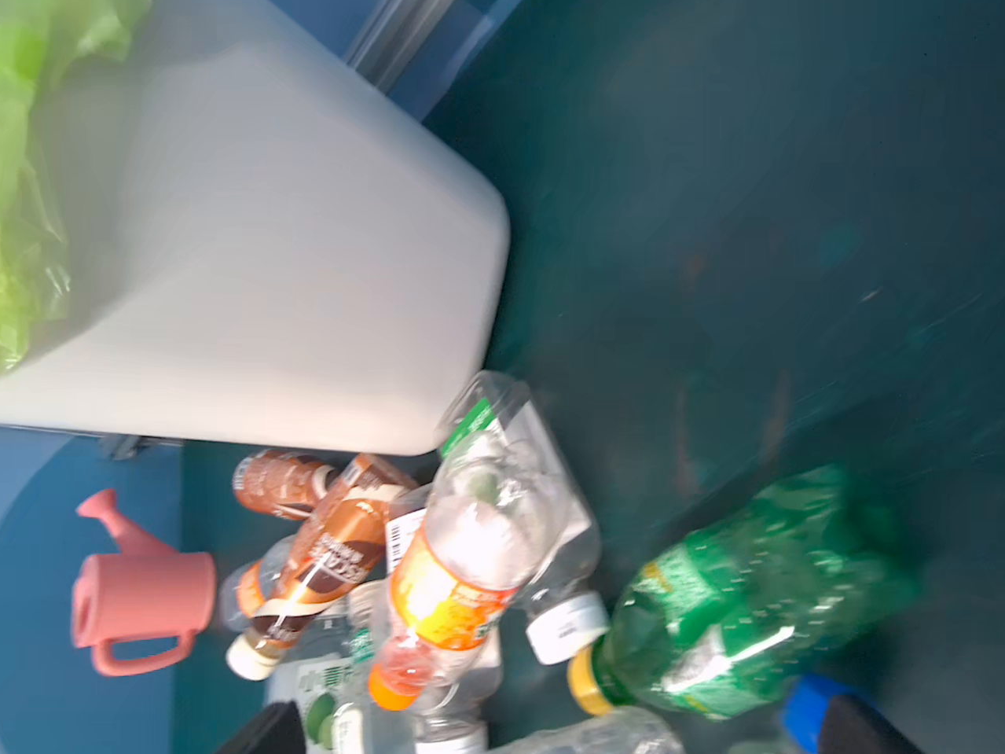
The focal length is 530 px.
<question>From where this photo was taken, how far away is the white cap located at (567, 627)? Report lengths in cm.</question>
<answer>Maybe 25.8cm.</answer>
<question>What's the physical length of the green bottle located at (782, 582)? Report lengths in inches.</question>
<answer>It measures roughly 5.9in.</answer>
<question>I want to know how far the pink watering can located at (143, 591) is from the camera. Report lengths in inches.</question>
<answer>Somewhere near 23.5in.</answer>
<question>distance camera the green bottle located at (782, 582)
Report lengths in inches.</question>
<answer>Approximately 7.5in.</answer>
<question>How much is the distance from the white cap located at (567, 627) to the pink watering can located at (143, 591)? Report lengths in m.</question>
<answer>Approximately 0.583m.</answer>
